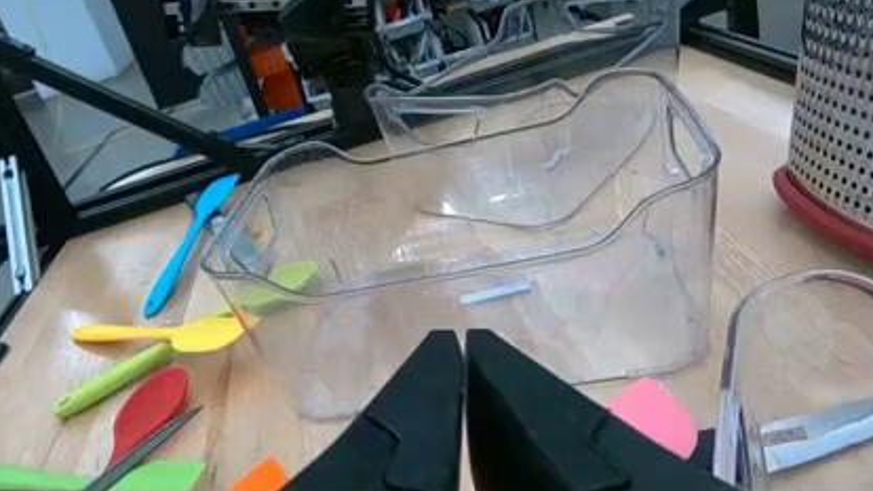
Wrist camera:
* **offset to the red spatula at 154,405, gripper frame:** 15 centimeters to the left, 19 centimeters down, 26 centimeters forward
